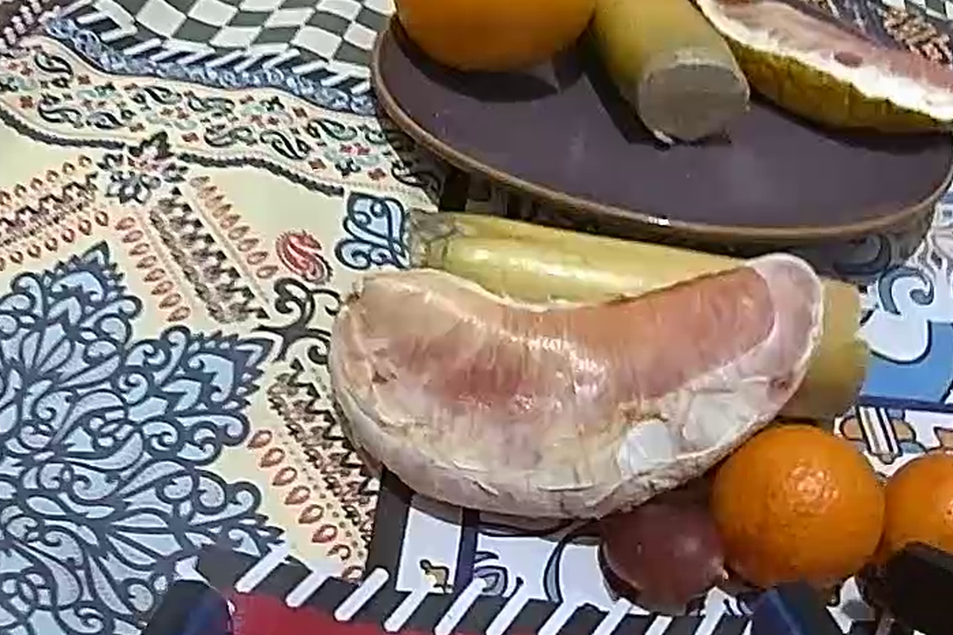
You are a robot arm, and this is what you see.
Operator: Which side edge of the image is the dark round plate at (631, 165) close to, right or left?
[1] right
[2] left
Robot: 1
Operator: Hooking the dark round plate at (631, 165) and towing it leftward across the picture would take it which way, toward the centre or away from the centre?
[1] away from the centre
[2] toward the centre
Robot: 2
